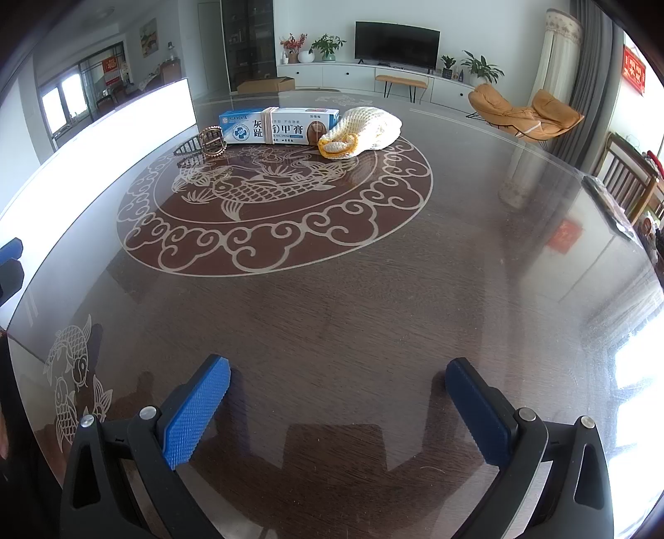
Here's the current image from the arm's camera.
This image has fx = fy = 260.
Compare the depth of the surface at column 223, row 364 and the surface at column 299, row 176. Which is farther? Tell me briefly. The surface at column 299, row 176 lies farther out.
Compare the depth of the surface at column 252, row 87 and the surface at column 134, row 401. Which is farther? Tell me briefly. The surface at column 252, row 87 lies farther out.
Compare the depth of the surface at column 395, row 78 and the surface at column 492, row 178. Which is farther? Tell me briefly. The surface at column 395, row 78 lies farther out.
In this picture, how far from the camera is the surface at column 437, row 454? Measure in inches. No need to be exact. Tell me briefly. It's roughly 3 inches from the lens.
